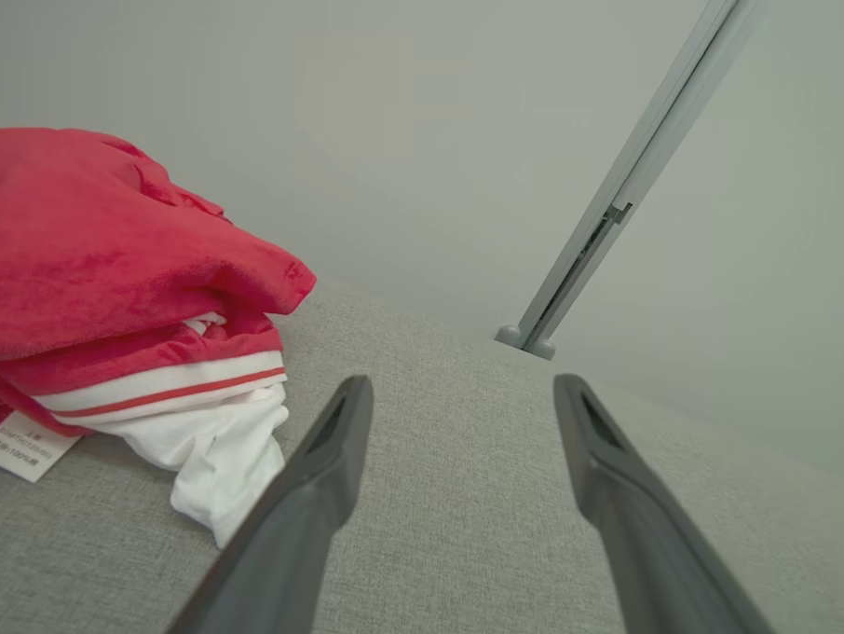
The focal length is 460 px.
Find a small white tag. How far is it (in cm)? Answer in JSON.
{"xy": [20, 446], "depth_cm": 17.3}
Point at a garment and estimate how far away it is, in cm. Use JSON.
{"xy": [77, 299], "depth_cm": 15.1}
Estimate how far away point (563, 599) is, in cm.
23.2
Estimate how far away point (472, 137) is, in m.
0.642
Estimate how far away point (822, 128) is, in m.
0.636
